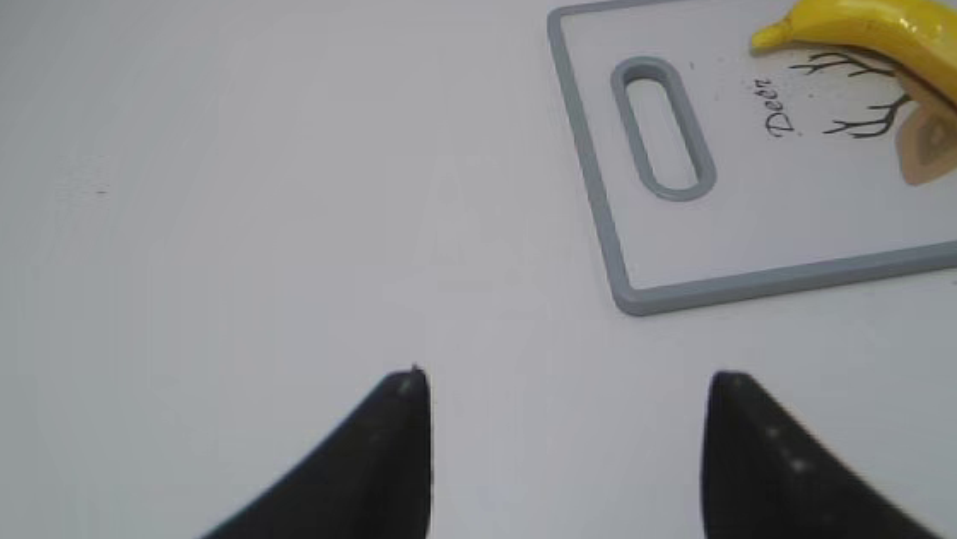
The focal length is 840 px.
Moving straight along its axis, the tool tip reaches the level of the banana after 37.5 centimetres.
To face the banana head-on, the hand should translate 18.7 centimetres to the right and 0.8 centimetres up.
